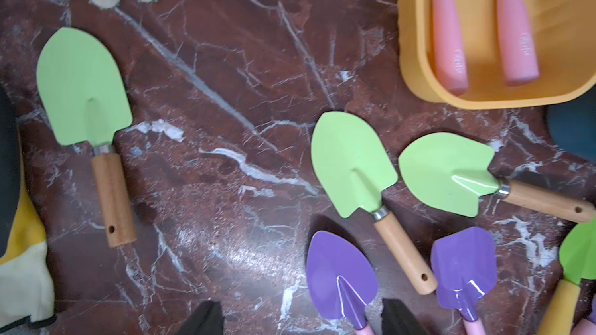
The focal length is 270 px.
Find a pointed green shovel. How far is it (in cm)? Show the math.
Pixel: (79, 82)
Edge pixels: (59, 29), (136, 237)
Size in the image = sqrt((136 - 59)**2 + (237 - 29)**2) = 222 px
Physical size ~ 19.2 cm
Distance from the camera = focal length * physical size / size in the image = 270 * 19.2 / 222 = 23.4 cm
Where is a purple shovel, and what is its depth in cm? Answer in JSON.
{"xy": [462, 252], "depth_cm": 27.6}
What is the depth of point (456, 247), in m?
0.274
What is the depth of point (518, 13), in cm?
24.3
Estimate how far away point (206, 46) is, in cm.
25.8
